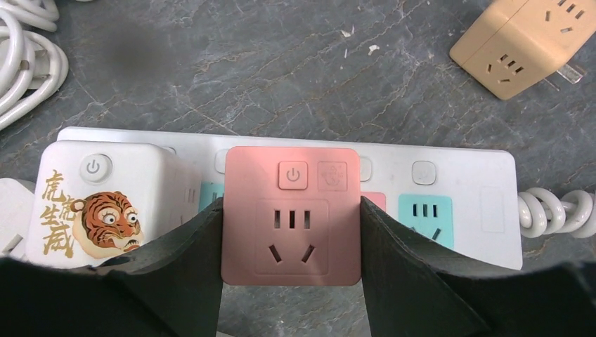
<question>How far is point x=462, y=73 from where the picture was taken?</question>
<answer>238 millimeters.</answer>
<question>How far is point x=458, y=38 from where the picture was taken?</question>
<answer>244 millimeters.</answer>
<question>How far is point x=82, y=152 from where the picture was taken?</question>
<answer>133 millimeters.</answer>
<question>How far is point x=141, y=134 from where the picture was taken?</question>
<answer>197 millimeters.</answer>
